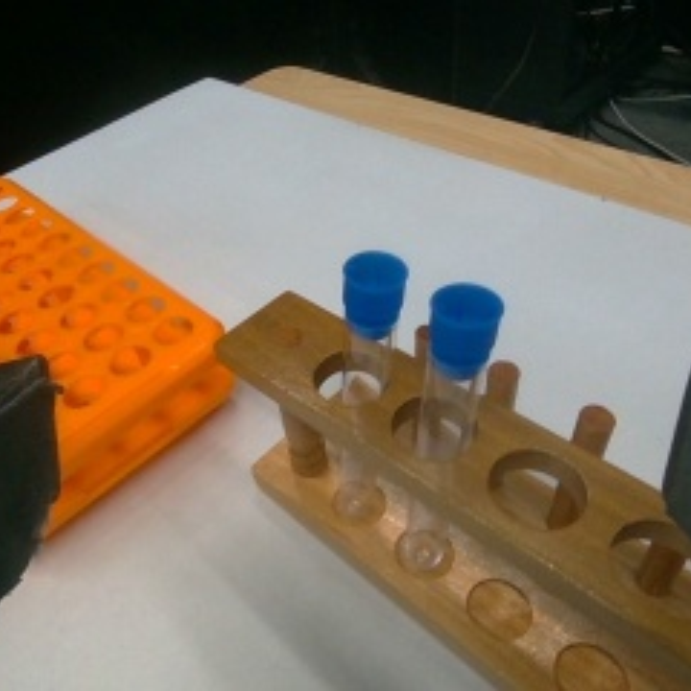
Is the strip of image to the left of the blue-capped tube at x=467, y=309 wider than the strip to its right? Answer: Yes
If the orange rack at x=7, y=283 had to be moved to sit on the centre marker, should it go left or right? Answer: Right
